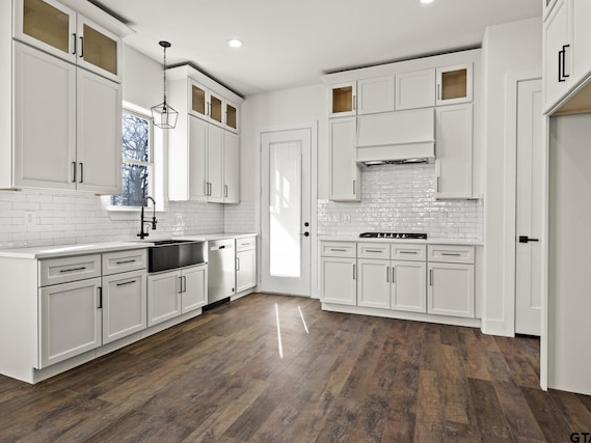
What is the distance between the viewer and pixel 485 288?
3.75 m

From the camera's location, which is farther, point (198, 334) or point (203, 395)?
point (198, 334)

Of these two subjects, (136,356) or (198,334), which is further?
(198,334)

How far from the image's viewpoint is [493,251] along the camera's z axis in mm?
3716

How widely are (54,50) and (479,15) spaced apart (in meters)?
3.70

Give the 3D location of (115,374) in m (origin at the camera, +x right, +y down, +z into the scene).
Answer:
(-1.34, 1.14, 2.75)

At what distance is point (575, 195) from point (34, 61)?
154 inches

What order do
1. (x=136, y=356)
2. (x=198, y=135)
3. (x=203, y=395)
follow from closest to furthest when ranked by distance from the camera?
(x=203, y=395) < (x=136, y=356) < (x=198, y=135)

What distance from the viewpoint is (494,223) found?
12.2 feet

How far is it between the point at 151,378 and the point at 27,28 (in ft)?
8.93

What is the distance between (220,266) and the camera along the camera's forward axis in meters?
4.71

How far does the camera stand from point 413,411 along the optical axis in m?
2.24

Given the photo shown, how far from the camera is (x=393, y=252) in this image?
4211 millimetres

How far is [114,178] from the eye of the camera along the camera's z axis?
3422 mm

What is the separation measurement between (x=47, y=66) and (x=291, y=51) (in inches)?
96.0

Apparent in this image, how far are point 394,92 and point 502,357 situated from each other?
302 cm

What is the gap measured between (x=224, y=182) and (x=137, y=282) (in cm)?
223

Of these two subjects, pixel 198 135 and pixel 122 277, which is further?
pixel 198 135

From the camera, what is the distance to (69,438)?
1.94 meters

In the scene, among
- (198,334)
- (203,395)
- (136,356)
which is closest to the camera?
(203,395)

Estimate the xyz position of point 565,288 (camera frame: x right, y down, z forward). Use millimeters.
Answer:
(1753, 438, 2423)

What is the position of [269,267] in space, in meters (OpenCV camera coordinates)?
(-0.39, 0.69, 5.58)

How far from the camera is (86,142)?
10.4ft
